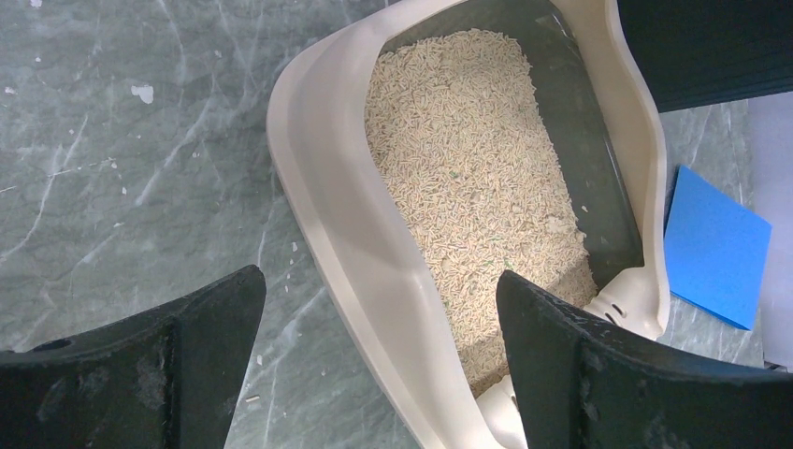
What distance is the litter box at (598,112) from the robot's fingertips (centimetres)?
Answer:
~29 centimetres
